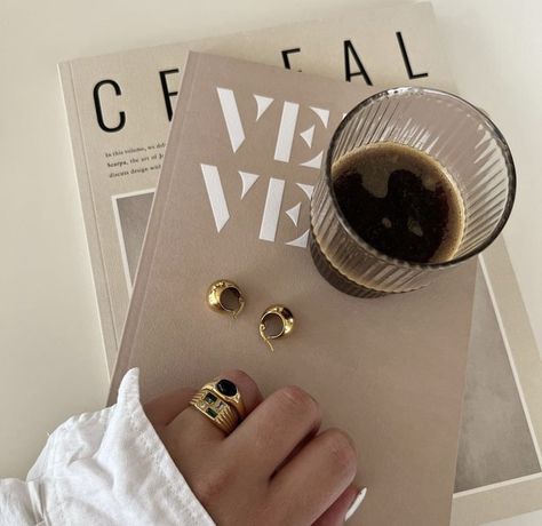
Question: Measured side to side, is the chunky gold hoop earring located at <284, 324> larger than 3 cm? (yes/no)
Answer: No

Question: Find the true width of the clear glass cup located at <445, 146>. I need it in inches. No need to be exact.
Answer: Something like 3 in.

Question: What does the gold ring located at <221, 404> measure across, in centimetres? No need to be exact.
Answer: roughly 2 cm

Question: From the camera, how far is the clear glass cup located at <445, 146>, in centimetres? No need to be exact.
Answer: That's 38 cm.

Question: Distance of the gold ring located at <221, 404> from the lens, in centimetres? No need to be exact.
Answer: 35 cm from the camera.

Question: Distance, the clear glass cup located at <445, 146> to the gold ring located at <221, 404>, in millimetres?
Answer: 148 mm

